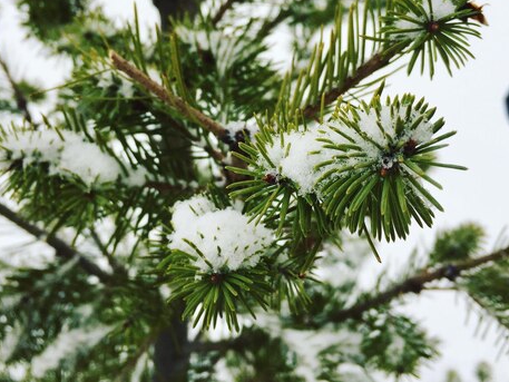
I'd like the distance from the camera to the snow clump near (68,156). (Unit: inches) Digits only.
15.3
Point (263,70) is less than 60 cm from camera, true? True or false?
true
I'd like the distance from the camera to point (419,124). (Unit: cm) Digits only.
26.0
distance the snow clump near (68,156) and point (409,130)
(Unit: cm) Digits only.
22.1
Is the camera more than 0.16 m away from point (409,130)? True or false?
true
